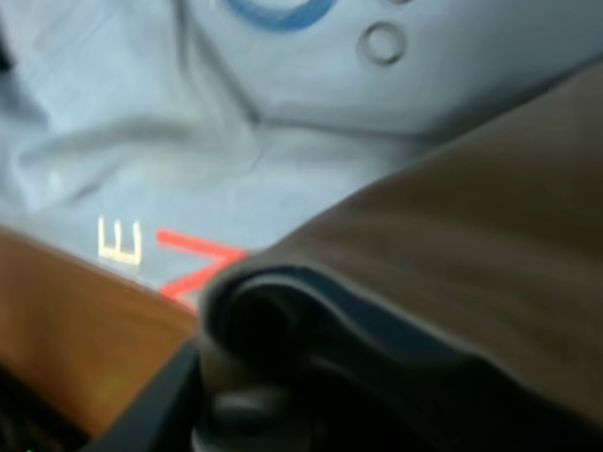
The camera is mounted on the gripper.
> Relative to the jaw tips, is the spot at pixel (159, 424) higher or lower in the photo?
lower
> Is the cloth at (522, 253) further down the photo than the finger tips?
no
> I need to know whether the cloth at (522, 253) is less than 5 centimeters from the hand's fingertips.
no
